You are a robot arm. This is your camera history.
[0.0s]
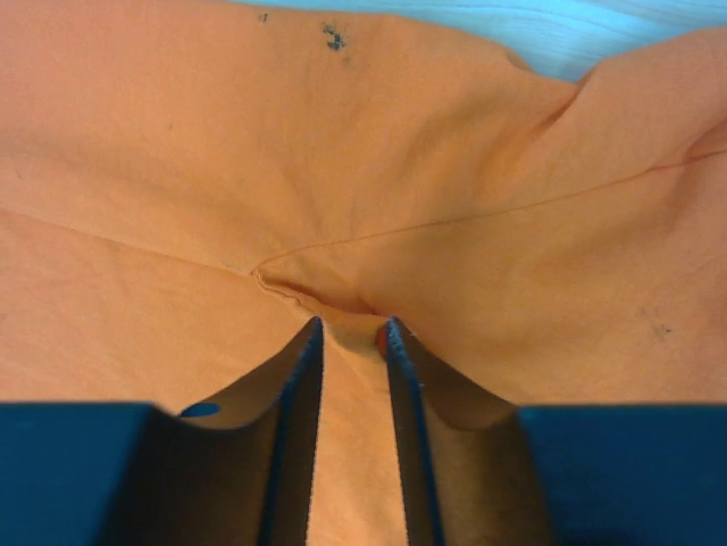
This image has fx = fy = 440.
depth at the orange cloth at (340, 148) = 16cm
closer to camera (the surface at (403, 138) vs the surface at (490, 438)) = the surface at (490, 438)
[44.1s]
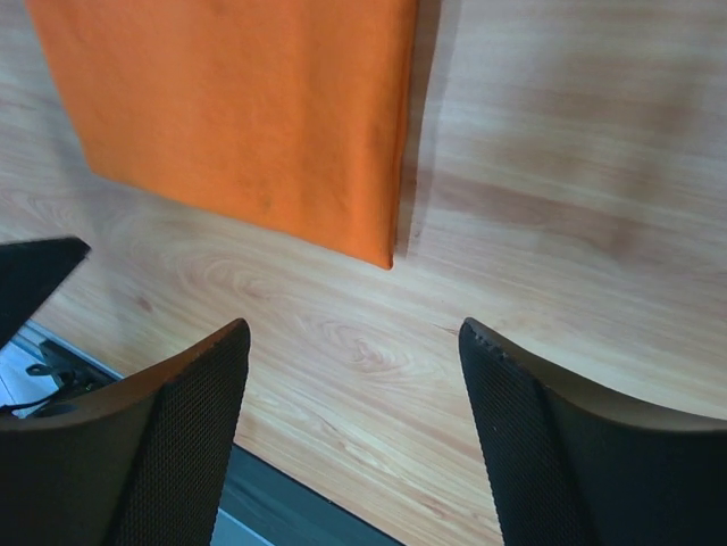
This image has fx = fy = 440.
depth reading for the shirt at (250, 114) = 18cm
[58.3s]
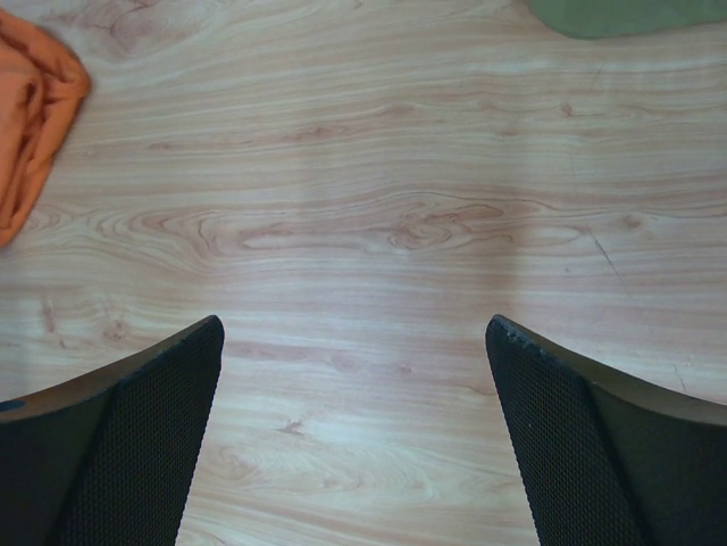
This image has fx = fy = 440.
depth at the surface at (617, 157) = 28cm
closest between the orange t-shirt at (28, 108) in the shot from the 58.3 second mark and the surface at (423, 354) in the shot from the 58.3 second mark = the surface at (423, 354) in the shot from the 58.3 second mark
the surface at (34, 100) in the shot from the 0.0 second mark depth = 18cm
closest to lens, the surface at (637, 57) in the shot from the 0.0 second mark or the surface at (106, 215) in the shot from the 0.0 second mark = the surface at (637, 57) in the shot from the 0.0 second mark
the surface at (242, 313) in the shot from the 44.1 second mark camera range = 28cm
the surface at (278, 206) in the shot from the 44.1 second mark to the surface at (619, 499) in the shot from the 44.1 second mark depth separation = 13cm
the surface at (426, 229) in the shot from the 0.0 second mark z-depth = 16cm
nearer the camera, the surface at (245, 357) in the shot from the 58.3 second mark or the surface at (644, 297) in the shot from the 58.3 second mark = the surface at (644, 297) in the shot from the 58.3 second mark
